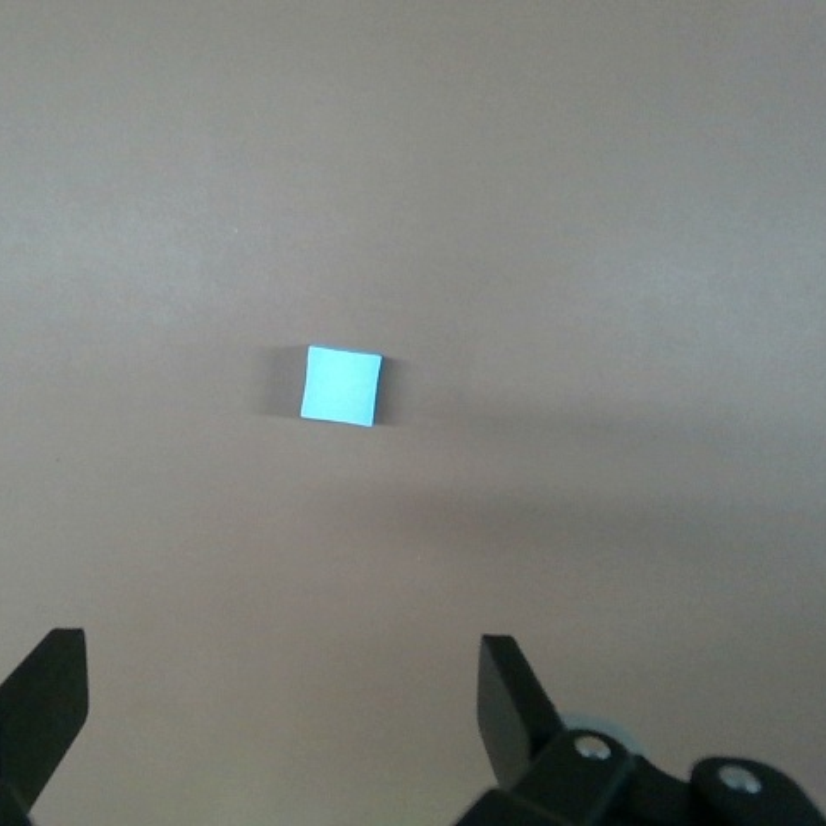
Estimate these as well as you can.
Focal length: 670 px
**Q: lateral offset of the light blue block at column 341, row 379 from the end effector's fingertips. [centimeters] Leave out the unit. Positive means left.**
-2.3

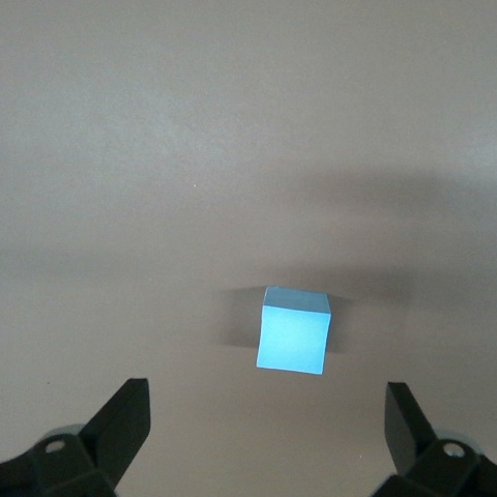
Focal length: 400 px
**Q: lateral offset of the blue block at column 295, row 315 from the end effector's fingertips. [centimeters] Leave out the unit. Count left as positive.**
-1.2

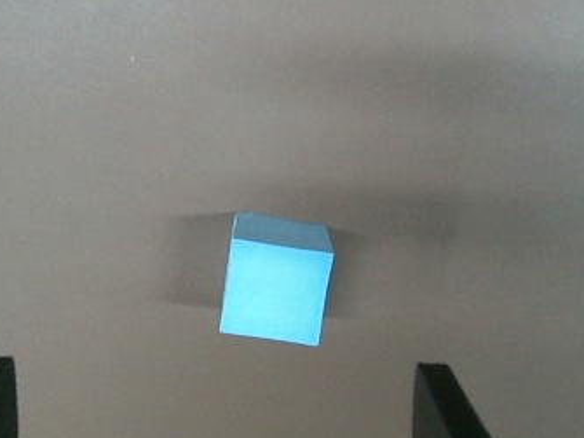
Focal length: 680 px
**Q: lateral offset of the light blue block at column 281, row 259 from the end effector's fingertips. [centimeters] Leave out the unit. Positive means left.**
-2.4

